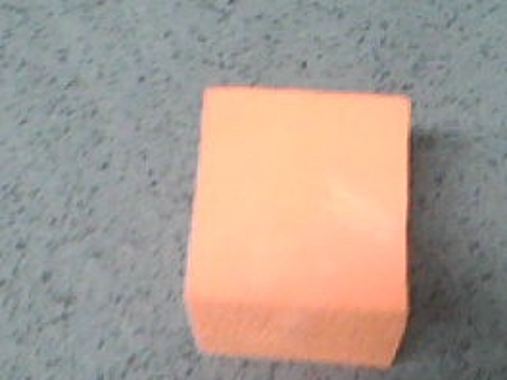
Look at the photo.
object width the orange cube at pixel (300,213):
0.057 m.
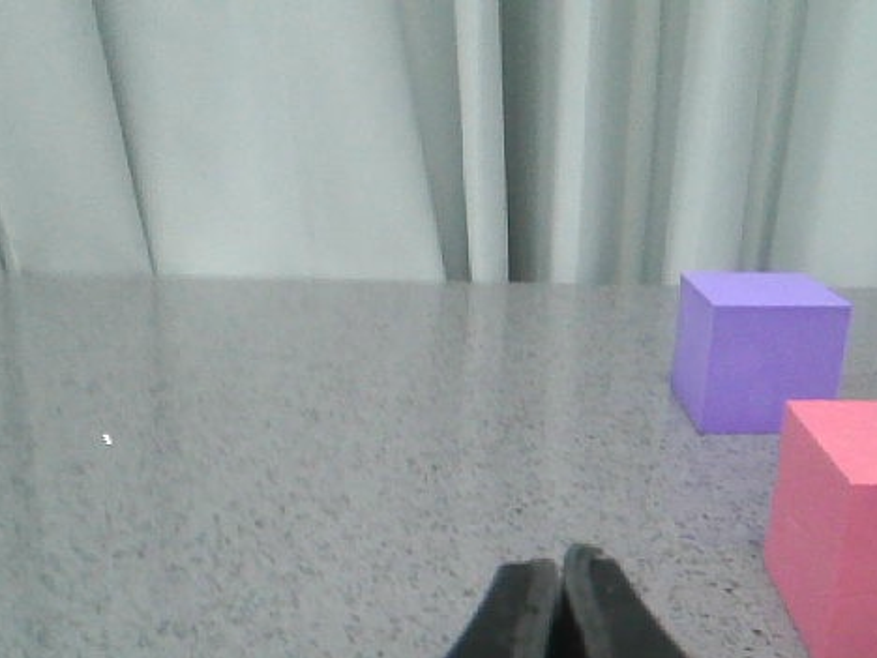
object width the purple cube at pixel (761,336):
0.079 m.
